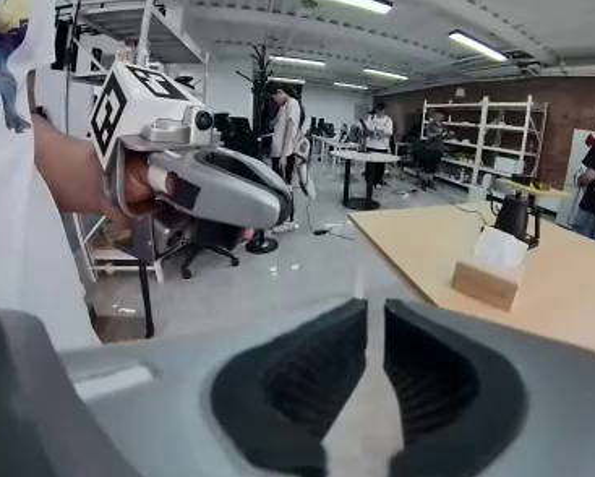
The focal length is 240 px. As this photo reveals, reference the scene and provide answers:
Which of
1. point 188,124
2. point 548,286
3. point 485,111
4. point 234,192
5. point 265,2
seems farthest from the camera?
point 485,111

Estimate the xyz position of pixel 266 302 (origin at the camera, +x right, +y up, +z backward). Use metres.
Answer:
(-0.211, -0.428, -1.723)

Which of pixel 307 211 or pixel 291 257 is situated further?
pixel 307 211

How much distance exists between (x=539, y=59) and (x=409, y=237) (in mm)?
4368

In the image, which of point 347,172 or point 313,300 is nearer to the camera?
point 313,300

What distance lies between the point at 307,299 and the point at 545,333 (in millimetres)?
1458

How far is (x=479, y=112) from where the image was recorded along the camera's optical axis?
3.61 metres

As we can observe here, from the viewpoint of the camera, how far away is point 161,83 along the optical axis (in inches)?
7.59

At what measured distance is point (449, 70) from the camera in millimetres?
3780

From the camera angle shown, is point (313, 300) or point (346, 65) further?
point (346, 65)

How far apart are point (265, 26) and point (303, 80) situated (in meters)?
1.62

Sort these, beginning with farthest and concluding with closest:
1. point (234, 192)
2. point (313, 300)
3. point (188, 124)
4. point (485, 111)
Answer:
point (485, 111) → point (313, 300) → point (188, 124) → point (234, 192)

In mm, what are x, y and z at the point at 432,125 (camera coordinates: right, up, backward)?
(2923, 2465, -4457)

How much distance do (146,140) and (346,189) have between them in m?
3.42

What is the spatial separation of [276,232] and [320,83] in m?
4.11

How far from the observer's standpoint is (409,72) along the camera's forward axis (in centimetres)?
430.2

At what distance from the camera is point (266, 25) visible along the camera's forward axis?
3.21 metres

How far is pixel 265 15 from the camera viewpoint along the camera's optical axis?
9.762ft

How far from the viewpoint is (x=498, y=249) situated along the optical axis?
49.5 cm

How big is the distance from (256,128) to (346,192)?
1873 millimetres

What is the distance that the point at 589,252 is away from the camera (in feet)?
1.83

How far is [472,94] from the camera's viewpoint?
150.83 inches

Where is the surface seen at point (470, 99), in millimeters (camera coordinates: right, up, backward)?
(3759, 3017, -3907)
